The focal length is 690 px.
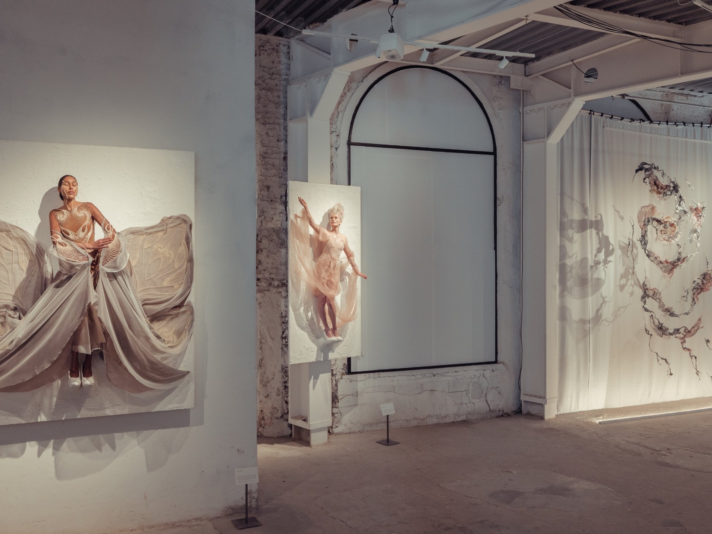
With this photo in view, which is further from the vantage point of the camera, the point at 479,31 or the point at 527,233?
the point at 527,233

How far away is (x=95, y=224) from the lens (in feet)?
13.6

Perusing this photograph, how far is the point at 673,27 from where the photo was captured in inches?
253

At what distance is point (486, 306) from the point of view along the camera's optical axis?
775cm

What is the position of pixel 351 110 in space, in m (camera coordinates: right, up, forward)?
(-0.05, 1.58, 6.97)

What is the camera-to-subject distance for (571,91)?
7.44 meters

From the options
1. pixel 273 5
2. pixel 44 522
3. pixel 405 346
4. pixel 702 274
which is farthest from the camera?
pixel 702 274

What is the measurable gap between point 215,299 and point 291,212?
1912 mm

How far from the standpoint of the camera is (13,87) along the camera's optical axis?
4.05 metres

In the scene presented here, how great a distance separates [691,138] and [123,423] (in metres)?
7.75

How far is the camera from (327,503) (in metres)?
4.94

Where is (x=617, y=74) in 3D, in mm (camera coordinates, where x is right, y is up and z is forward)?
(2643, 1947, 7109)

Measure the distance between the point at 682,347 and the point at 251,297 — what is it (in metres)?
6.25

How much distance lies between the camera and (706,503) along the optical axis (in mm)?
5091

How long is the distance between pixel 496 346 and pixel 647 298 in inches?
82.7

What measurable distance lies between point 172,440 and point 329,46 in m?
3.76

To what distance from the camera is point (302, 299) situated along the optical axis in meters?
6.27

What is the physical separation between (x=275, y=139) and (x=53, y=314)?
3.31 meters

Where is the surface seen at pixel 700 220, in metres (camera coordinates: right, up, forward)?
(4.33, 0.58, 8.86)

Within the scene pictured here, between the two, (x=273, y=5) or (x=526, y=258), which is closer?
(x=273, y=5)

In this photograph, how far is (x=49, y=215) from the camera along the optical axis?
401 cm

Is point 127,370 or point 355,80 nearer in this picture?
point 127,370

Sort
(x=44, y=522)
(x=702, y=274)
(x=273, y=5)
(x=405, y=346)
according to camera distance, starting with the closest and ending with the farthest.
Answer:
(x=44, y=522) → (x=273, y=5) → (x=405, y=346) → (x=702, y=274)
